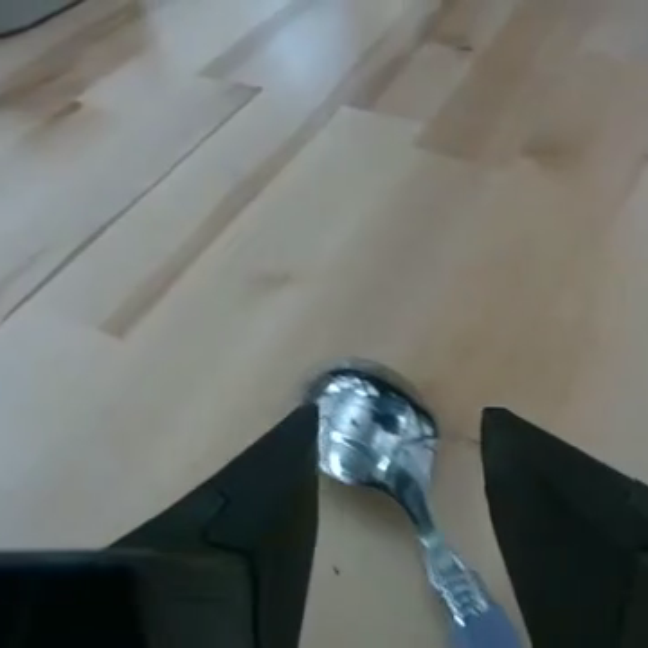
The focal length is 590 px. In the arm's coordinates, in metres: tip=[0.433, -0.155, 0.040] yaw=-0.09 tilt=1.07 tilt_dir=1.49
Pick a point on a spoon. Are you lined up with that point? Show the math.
Spoon: pixel (380, 449)
Spot straight below the gripper: (391, 530)
Error right in the picture ≈ -0.002 m
Error up in the picture ≈ 0.017 m
Picture right, in the arm's axes = (cos(yaw), sin(yaw)) = (cos(-0.09), sin(-0.09)) = (0.996, -0.090)
Picture up, in the arm's axes = (-sin(yaw), cos(yaw)) = (0.090, 0.996)
Move = error right * picture right + error up * picture up = -0.002 * (0.996, -0.090) + 0.017 * (0.090, 0.996) = (0.000, 0.017) m
New position = tip + move = (0.433, -0.155) + (0.000, 0.017) = (0.433, -0.138) m
Length of the move = sqrt(0.000^2 + 0.017^2) = 0.017 m
Lined up (within 0.02 m)? 0.017 < 0.02, so yes
